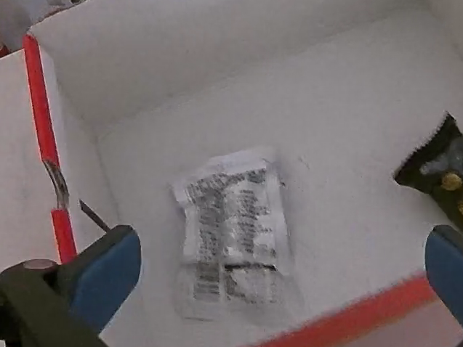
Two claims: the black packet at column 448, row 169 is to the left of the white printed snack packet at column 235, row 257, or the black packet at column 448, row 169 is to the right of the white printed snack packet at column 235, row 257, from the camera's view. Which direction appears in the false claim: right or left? Left.
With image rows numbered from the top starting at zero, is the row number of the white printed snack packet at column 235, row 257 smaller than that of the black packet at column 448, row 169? No.
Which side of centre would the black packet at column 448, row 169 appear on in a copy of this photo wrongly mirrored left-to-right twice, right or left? Right.
